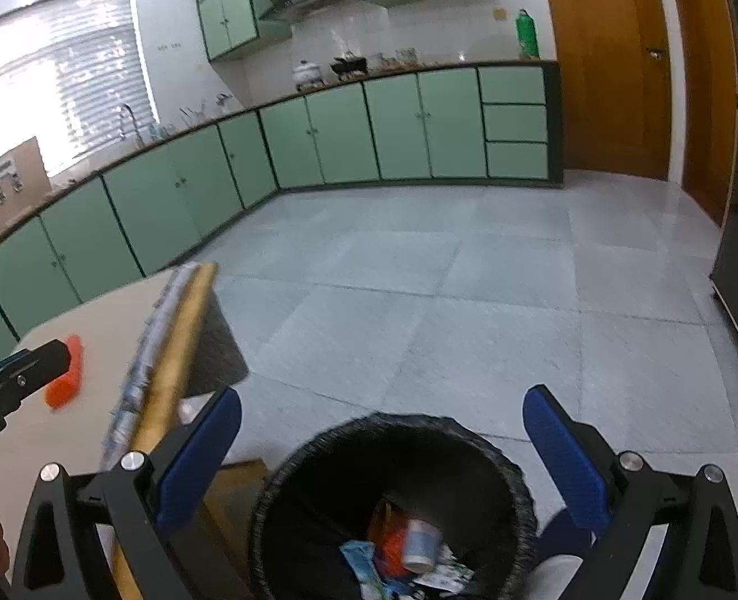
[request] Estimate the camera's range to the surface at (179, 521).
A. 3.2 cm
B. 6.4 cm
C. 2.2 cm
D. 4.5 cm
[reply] B
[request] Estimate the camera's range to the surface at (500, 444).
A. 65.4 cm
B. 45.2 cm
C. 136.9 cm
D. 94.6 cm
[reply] A
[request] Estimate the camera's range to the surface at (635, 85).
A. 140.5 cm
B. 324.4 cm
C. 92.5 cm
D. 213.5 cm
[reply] A
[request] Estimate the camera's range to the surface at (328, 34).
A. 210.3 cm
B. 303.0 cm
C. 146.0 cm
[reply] A
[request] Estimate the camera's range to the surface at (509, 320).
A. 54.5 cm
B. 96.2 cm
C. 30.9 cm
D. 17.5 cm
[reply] B
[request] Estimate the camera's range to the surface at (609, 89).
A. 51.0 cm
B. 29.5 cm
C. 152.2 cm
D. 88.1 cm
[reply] C
